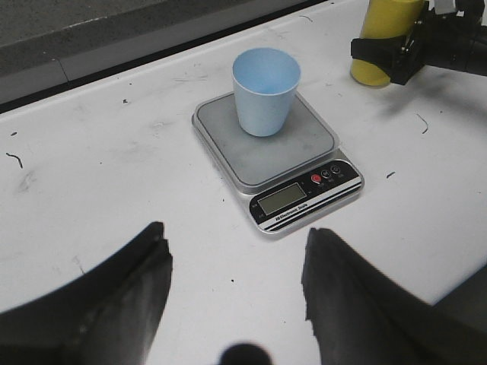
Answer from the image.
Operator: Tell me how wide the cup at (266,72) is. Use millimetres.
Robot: Around 64 mm.
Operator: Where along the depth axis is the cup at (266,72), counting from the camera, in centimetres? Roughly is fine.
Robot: Around 43 cm.
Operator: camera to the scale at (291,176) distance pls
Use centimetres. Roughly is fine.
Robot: Around 44 cm.
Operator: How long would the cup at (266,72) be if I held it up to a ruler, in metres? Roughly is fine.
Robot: Around 0.10 m.
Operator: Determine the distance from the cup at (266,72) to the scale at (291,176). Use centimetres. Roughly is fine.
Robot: Around 13 cm.
